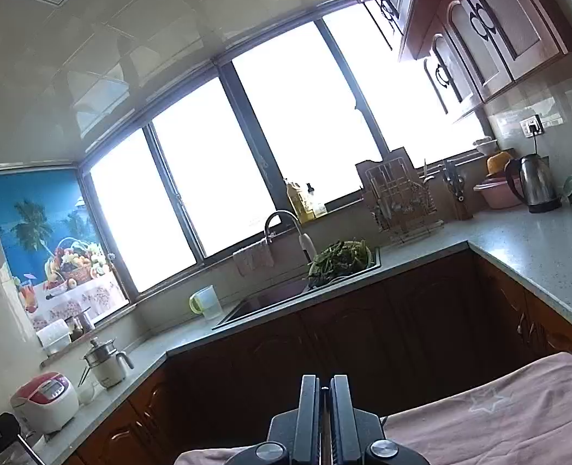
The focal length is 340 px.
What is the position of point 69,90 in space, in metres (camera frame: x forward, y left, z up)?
(1.445, 1.181, 0.834)

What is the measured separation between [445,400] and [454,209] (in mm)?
1228

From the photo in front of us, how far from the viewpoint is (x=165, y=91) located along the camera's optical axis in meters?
2.067

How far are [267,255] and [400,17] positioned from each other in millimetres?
1375

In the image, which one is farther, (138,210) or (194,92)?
(138,210)

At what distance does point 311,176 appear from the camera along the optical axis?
6.433 ft

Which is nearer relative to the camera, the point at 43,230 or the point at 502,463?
the point at 502,463

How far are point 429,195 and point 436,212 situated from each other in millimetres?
86

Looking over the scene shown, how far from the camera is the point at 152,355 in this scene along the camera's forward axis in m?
1.510

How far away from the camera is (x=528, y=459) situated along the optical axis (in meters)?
0.247

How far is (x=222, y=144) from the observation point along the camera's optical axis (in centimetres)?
208.3

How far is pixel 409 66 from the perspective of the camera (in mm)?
1719

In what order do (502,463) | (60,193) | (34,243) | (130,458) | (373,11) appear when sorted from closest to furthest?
(502,463), (130,458), (373,11), (34,243), (60,193)

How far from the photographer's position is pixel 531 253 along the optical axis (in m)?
0.706

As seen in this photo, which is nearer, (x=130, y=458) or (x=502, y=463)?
(x=502, y=463)

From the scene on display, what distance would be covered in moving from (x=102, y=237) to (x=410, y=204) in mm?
2133

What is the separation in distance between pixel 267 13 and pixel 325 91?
24.14 inches

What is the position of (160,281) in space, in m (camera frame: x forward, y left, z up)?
(2.267, 0.901, -0.318)

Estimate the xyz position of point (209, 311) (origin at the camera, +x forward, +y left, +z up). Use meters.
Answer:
(1.752, 0.416, -0.412)

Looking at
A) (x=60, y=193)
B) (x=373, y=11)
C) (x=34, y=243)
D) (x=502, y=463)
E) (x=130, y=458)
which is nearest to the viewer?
(x=502, y=463)

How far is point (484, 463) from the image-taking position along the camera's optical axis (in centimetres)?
28.2

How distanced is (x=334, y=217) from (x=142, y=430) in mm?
1371

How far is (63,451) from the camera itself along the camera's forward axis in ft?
2.478
